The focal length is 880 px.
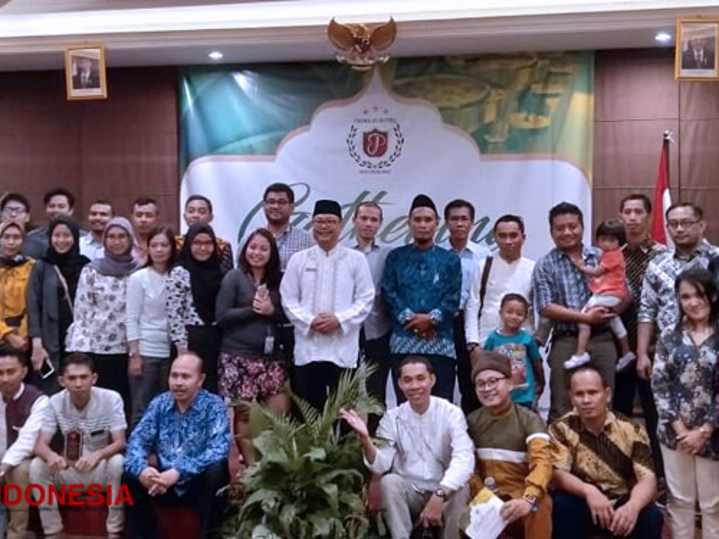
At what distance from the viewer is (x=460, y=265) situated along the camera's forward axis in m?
4.40

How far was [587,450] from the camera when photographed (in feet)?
11.9

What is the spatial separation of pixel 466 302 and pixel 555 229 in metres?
0.58

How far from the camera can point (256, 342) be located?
13.8 feet

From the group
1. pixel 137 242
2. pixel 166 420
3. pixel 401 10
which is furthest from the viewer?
pixel 401 10

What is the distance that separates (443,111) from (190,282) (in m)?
2.94

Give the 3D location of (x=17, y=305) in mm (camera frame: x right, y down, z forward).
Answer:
(-1760, 185, 4456)

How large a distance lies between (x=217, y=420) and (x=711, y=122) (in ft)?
14.3

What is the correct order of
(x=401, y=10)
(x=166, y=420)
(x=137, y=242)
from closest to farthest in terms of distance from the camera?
(x=166, y=420) < (x=137, y=242) < (x=401, y=10)

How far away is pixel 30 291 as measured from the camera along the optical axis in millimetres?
4394

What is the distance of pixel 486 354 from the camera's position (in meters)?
3.69

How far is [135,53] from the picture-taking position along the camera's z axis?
645 centimetres

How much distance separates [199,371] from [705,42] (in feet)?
11.7

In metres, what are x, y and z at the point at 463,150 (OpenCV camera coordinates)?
(0.76, -0.88, 6.48)

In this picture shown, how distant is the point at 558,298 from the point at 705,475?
1.08 metres

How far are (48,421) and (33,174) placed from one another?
373 centimetres

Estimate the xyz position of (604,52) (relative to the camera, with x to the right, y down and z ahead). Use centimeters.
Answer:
(176, -156, 639)

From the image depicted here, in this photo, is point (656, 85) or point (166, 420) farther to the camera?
point (656, 85)

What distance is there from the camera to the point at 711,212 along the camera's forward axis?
638 cm

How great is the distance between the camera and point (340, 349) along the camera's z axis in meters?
4.19

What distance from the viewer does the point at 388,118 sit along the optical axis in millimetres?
6578

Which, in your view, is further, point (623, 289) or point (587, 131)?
point (587, 131)

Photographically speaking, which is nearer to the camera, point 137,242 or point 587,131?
point 137,242
